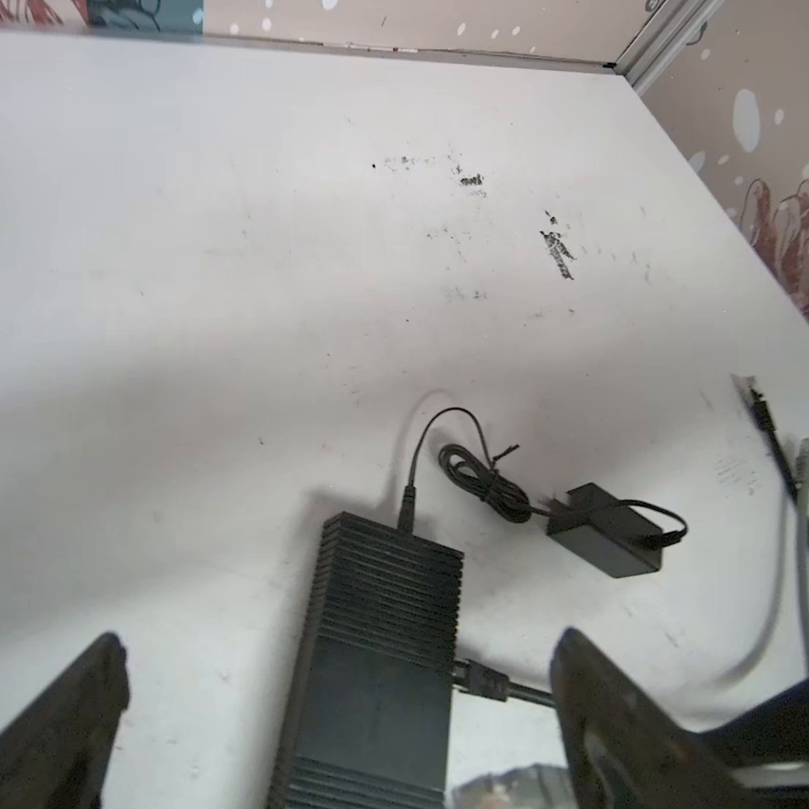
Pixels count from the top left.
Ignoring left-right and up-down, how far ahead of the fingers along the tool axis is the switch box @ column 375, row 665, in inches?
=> 2.8 inches
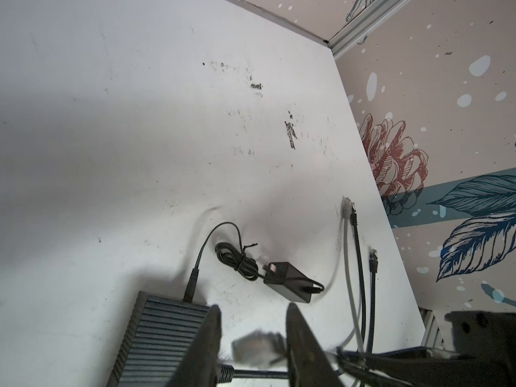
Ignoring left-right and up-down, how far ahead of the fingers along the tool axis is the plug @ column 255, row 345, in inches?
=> 3.1 inches
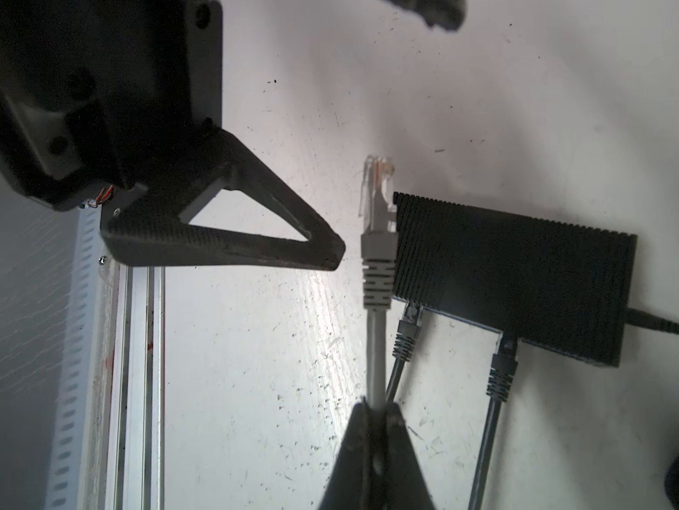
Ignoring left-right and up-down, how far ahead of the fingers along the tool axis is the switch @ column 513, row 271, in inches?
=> 3.3 inches
